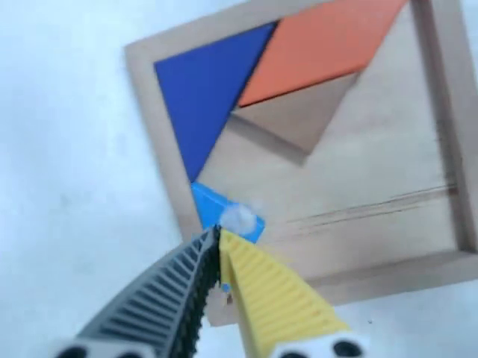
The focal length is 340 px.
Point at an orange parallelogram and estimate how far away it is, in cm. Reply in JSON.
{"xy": [321, 45], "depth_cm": 12.1}
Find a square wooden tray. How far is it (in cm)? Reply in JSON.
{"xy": [436, 96], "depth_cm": 12.5}
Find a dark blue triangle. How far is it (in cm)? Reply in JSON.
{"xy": [201, 96], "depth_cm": 12.9}
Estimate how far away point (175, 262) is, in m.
0.10
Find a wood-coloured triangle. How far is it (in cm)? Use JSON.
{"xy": [296, 123], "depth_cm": 13.0}
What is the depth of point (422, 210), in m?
0.13
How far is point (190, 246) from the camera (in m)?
0.11
